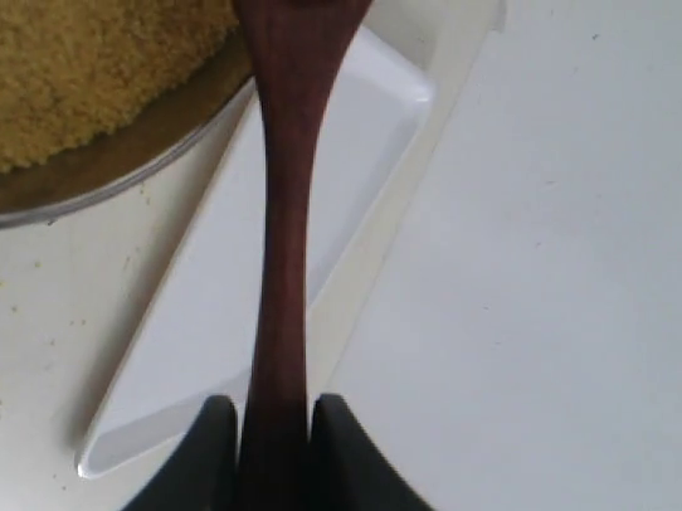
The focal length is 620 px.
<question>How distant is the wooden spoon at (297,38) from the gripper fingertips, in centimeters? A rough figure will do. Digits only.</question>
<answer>7</answer>
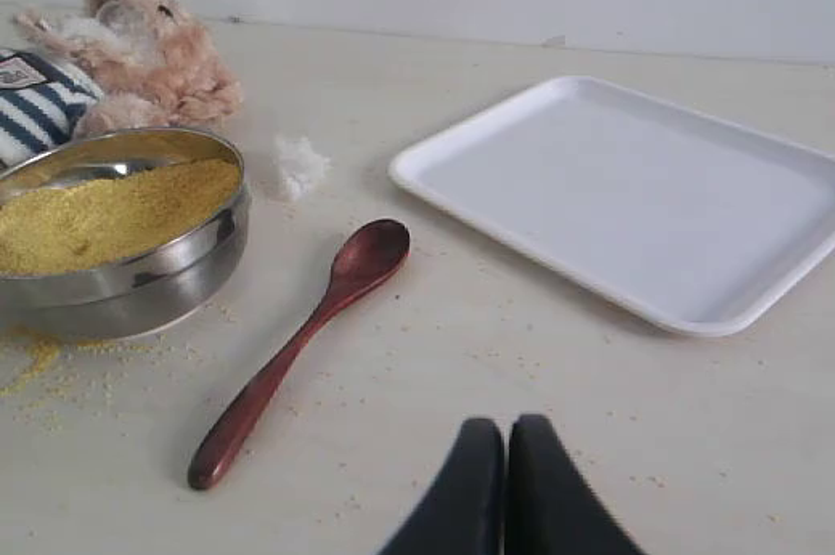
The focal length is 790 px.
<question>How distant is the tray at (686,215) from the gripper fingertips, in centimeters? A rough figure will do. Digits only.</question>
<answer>36</answer>
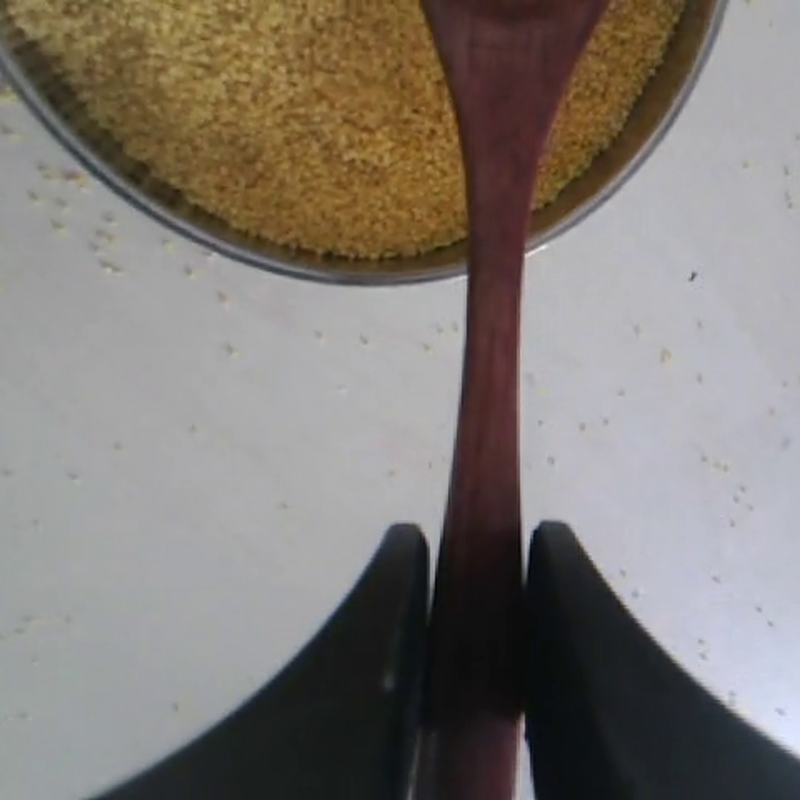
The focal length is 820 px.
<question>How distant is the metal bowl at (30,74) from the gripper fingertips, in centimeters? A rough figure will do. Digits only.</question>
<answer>11</answer>
